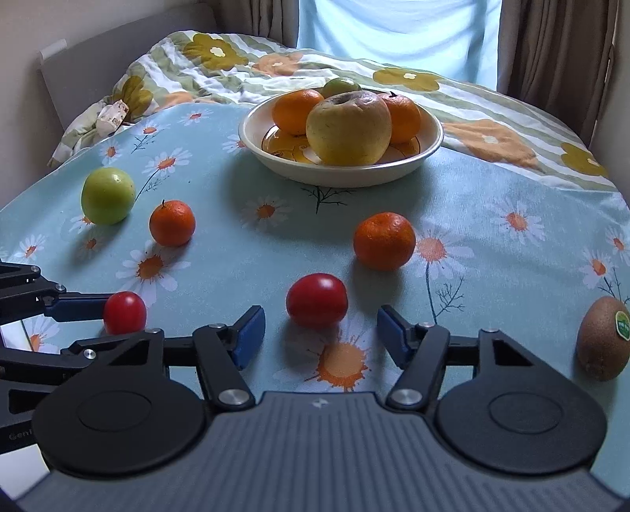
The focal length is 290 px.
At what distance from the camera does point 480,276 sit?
0.183 metres

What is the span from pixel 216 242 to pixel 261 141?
13.1 centimetres

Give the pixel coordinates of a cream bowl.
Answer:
(429, 148)

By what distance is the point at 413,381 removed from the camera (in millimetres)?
64

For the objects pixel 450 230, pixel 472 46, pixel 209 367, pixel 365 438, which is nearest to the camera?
pixel 365 438

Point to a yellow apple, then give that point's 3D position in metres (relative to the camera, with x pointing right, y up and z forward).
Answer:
[349, 128], at (0.023, 0.087, 0.210)

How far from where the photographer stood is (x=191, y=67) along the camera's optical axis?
101.7 cm

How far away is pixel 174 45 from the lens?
100.0 centimetres

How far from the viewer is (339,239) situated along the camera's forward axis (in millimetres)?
210

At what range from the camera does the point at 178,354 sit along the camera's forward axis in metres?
0.083

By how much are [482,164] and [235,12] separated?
1741 mm

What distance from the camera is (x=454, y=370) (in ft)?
0.424

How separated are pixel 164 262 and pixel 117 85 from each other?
1237 millimetres

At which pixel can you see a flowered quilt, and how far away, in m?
[205,71], 1.029 m

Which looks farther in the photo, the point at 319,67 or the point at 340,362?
the point at 319,67

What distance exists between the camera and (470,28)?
1024mm

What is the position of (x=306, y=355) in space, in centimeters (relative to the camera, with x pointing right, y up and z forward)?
(-0.7, -6.2, 15.4)

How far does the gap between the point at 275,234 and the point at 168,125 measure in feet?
1.001

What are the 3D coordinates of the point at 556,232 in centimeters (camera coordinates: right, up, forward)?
(22.0, 1.0, 20.6)

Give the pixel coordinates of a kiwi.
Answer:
[604, 339]

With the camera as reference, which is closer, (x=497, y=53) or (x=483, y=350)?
(x=483, y=350)
